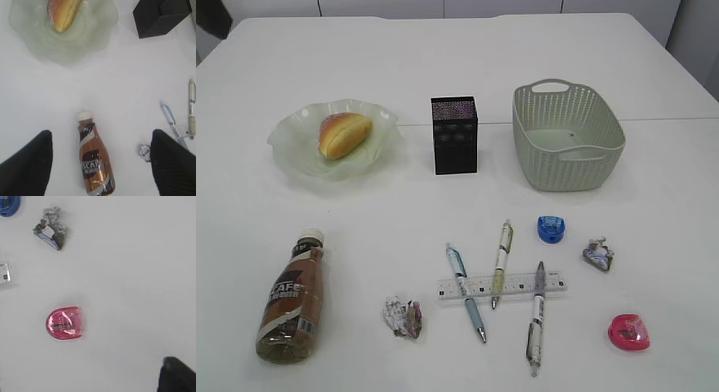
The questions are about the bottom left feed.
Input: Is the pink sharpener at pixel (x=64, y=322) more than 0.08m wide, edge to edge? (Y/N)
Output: N
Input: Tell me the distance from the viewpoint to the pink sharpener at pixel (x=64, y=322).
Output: 366mm
